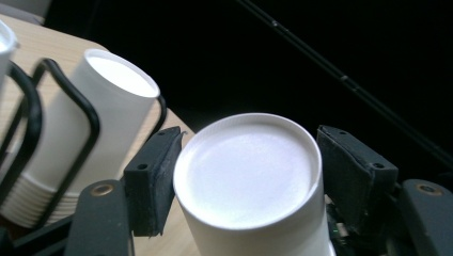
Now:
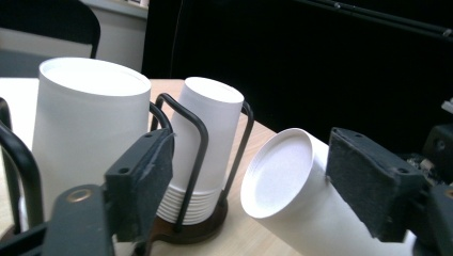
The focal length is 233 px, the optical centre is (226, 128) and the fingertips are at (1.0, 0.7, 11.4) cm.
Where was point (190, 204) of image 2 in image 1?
[59, 206]
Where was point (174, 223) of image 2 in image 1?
[31, 228]
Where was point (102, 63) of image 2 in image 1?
out of view
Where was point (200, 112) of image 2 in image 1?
[96, 98]
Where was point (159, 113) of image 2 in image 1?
[28, 85]
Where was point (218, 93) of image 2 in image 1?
[128, 80]
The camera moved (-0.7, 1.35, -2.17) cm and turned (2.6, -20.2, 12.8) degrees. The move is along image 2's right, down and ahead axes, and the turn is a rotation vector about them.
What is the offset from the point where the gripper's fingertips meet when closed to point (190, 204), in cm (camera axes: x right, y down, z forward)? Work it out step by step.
Match in image 1: (59, 206)
Lens distortion: small
Without the rotation = (59, 206) rotated by (-2.6, 20.2, -12.8) degrees = (178, 228)
Parallax in y = 228 − 204 = 24 px
Pixels from centre = 228 − 128 = 100 px
Depth = (focal length × move down − pixels from centre × move ahead) / parallax = (233 × 1.35 − 100 × (-2.17)) / 24 = (314.55 − (-217)) / 24 = 531.55 / 24 = 22.1 cm
Right of the camera = (x − centre x) × depth / focal length = (190 − 226) × 22.1 / 233 = -3.4 cm
Down from the camera = (y − centre y) × depth / focal length = (204 − 128) × 22.1 / 233 = 7.2 cm
Offset = (right, down, depth) − fingertips = (-3.4, 7.2, 22.1) − (1.0, 0.7, 11.4) = (-4.4, 6.5, 10.7) cm
Between the fingers? no
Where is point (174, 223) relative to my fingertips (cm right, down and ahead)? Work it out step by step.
Match in image 1: (31, 228)
Lens distortion: small
Without the rotation = (31, 228) rotated by (-2.6, 20.2, -12.8) degrees = (161, 248)
Parallax in y = 248 − 223 = 25 px
Pixels from centre = 248 − 128 = 120 px
Depth = (focal length × move down − pixels from centre × move ahead) / parallax = (233 × 1.35 − 120 × (-2.17)) / 25 = (314.55 − (-260.4)) / 25 = 574.95 / 25 = 23.0 cm
Right of the camera = (x − centre x) × depth / focal length = (174 − 226) × 23.0 / 233 = -5.1 cm
Down from the camera = (y − centre y) × depth / focal length = (223 − 128) × 23.0 / 233 = 9.4 cm
Offset = (right, down, depth) − fingertips = (-5.1, 9.4, 23.0) − (1.0, 0.7, 11.4) = (-6.1, 8.7, 11.6) cm
Between the fingers? no
